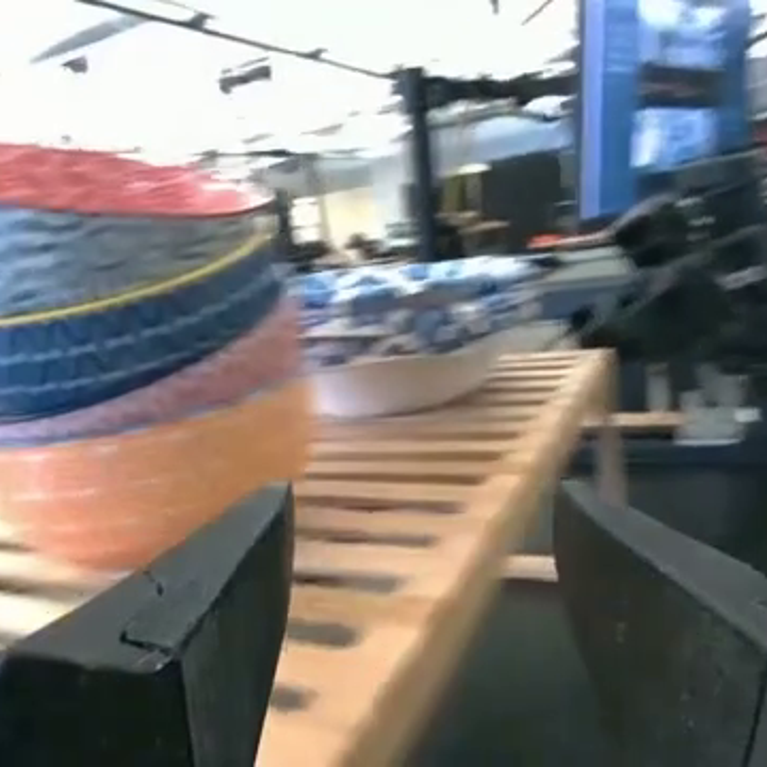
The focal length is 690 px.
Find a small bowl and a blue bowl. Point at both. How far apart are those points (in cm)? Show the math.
Small bowl: at (103, 499), depth ≈ 20.3 cm
Blue bowl: at (30, 365), depth ≈ 18.6 cm
Offset across the image ≈ 4.1 cm
Depth offset = 20.3 − 18.6 = 1.7 cm
Distance = √(offset across the image² + depth offset²) = √(4.1² + 1.7²) = 4.4 cm
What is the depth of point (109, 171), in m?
0.193
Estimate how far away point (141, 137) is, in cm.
470.6
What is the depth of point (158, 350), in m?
0.189
